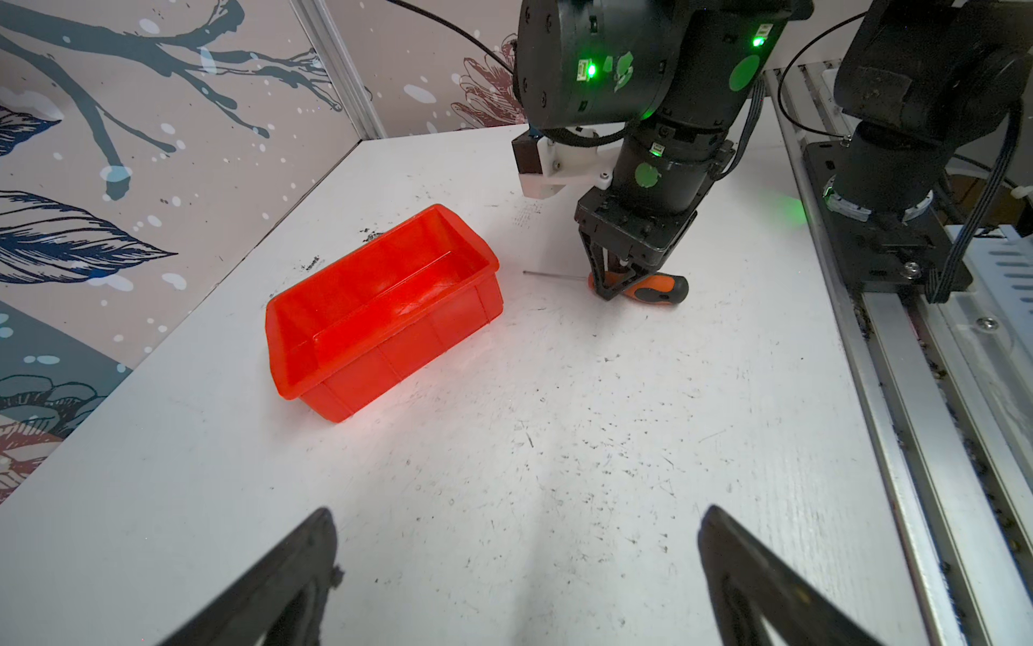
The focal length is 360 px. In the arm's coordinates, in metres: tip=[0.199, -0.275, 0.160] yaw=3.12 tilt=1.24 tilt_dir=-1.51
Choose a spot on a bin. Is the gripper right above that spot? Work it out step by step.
Bin: pixel (407, 364)
Spot straight below the gripper: (577, 605)
Offset right in the image ~ -0.123 m
Offset up in the image ~ 0.157 m
Image right, in the arm's axes = (cos(yaw), sin(yaw)) = (cos(3.12), sin(3.12)) = (-1.000, 0.022)
Image up, in the arm's axes = (-sin(yaw), cos(yaw)) = (-0.022, -1.000)
Move = offset right * image right + offset up * image up = -0.123 * (-1.000, 0.022) + 0.157 * (-0.022, -1.000) = (0.120, -0.160) m
Target = tip + move = (0.199, -0.275) + (0.120, -0.160) = (0.319, -0.435) m
Length of the move = sqrt(0.120**2 + (-0.160)**2) = 0.200 m
Lined up (within 0.02 m)? 0.200 >= 0.02, so no
